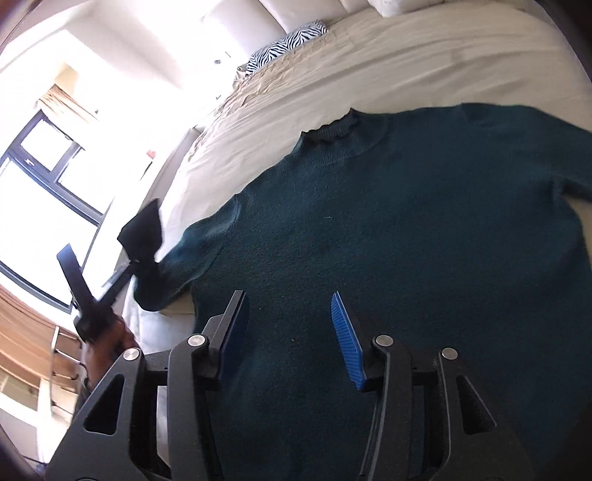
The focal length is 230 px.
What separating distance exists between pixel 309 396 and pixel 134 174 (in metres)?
2.61

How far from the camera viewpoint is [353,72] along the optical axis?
411mm

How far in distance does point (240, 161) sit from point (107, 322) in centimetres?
40.3

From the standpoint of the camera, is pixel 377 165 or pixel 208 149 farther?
pixel 208 149

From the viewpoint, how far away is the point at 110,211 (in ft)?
5.82

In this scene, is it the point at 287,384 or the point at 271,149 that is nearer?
the point at 287,384

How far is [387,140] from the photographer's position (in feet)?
0.80

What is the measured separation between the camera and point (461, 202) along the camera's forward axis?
0.16 metres

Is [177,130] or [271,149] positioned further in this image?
[177,130]

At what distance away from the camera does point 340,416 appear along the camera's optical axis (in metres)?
0.13

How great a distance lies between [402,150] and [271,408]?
0.30m

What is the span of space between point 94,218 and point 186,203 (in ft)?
6.66

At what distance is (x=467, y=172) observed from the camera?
0.16 metres

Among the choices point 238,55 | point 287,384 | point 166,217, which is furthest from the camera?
point 238,55

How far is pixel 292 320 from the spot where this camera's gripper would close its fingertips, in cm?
8.6

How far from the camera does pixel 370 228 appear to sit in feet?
0.67

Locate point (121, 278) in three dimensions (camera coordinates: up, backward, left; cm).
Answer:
(-5.4, -25.1, 23.3)

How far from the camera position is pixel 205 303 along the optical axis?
283mm

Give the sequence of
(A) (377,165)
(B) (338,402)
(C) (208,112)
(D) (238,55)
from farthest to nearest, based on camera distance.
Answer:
(C) (208,112) → (D) (238,55) → (A) (377,165) → (B) (338,402)

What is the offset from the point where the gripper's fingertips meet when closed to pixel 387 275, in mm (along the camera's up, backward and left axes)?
(7, -44, -78)

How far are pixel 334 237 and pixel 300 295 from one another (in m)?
0.07

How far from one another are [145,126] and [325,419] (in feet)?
7.66

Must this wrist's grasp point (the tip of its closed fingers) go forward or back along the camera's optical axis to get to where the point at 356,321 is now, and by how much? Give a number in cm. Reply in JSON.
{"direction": "back", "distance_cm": 4.0}

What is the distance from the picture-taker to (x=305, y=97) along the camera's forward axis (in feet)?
1.54

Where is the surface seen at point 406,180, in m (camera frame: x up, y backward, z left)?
(0.060, -0.203, -0.116)

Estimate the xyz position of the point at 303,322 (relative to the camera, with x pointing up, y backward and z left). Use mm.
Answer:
(-74, -198, -12)

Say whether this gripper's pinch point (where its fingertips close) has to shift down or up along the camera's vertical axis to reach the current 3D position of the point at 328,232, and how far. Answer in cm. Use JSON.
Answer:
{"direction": "up", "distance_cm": 4.4}
